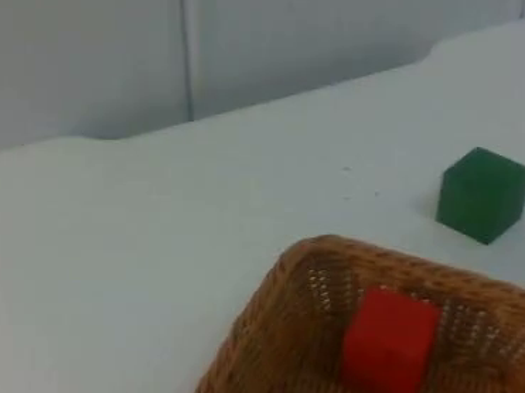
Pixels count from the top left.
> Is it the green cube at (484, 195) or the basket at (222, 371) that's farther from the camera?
The green cube
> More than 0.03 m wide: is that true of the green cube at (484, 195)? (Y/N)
Y
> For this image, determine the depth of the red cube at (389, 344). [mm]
528 mm
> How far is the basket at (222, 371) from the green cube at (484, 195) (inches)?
11.0 in
